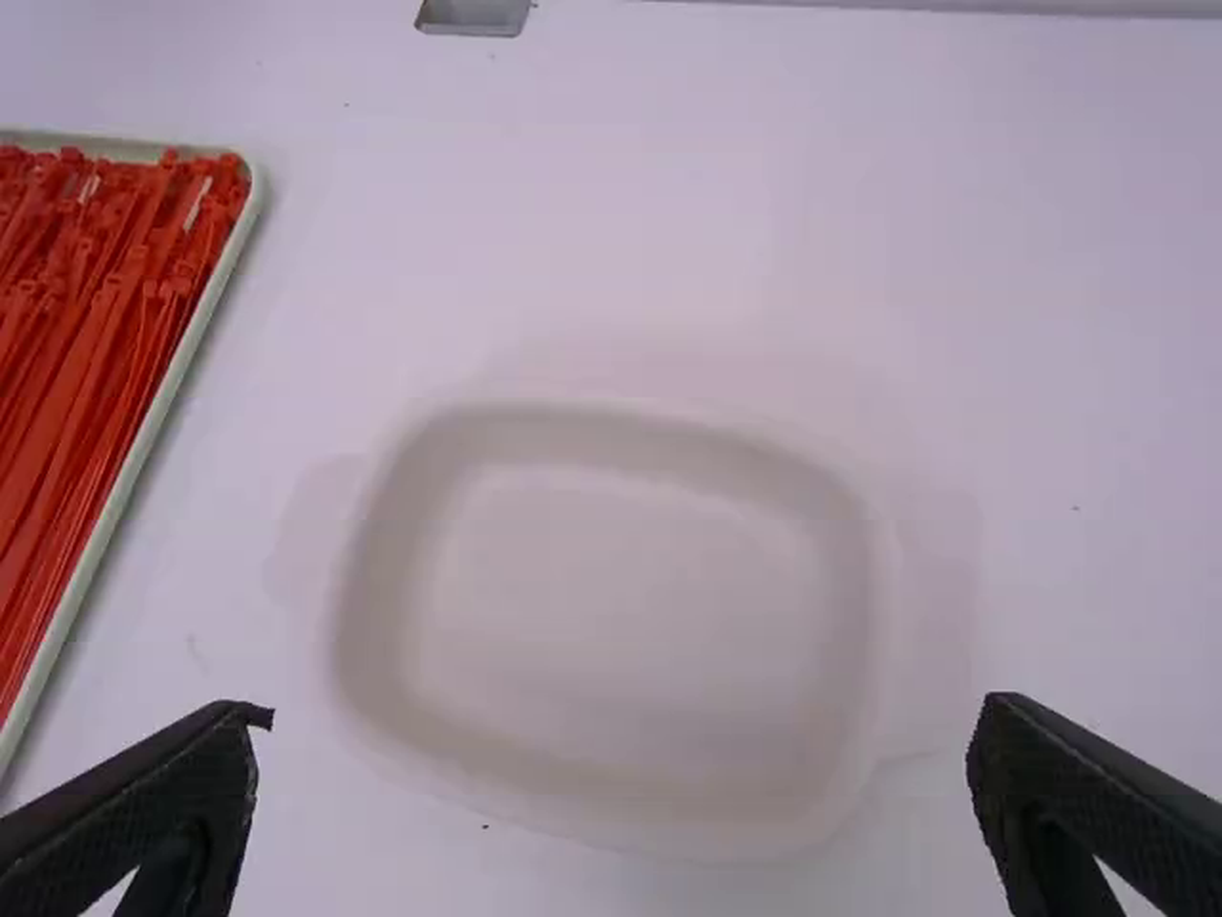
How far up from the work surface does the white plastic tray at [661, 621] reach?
4.2 centimeters
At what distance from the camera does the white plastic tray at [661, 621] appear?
28.1 centimeters
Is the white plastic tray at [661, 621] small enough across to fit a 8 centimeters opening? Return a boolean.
False
